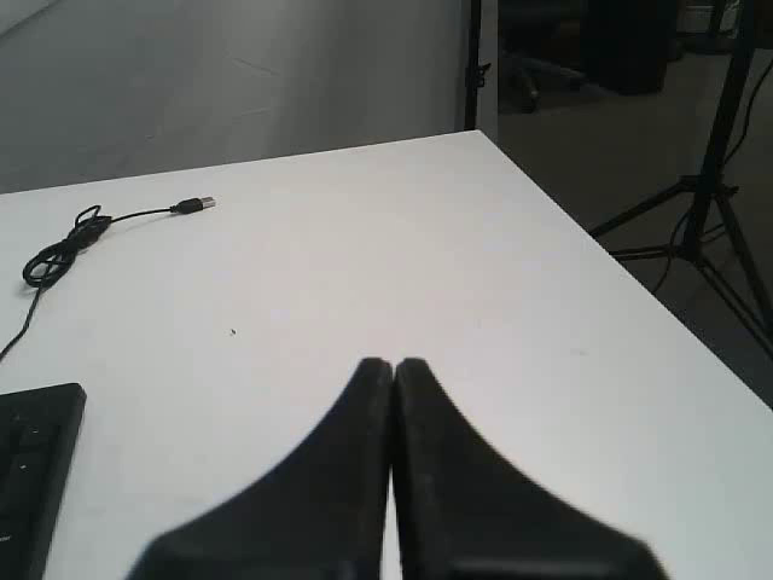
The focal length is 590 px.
end effector lateral offset to the keyboard at pixel (41, 417):
left 7.1 inches
fingertip approach offset of the keyboard at pixel (41, 417):
6.7 inches
